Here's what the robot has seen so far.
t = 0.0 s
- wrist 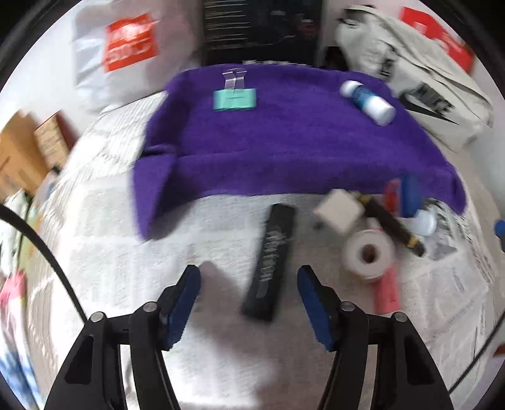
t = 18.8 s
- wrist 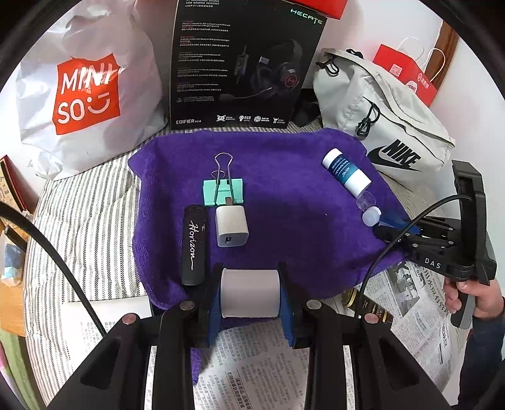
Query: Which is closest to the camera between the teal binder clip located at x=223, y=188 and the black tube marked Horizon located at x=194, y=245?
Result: The black tube marked Horizon
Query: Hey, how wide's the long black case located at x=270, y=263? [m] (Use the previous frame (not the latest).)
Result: 0.019 m
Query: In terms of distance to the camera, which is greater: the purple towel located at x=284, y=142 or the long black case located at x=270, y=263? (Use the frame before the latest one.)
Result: The purple towel
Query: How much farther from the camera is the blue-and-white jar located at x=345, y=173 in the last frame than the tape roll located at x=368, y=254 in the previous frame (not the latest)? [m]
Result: 0.140 m
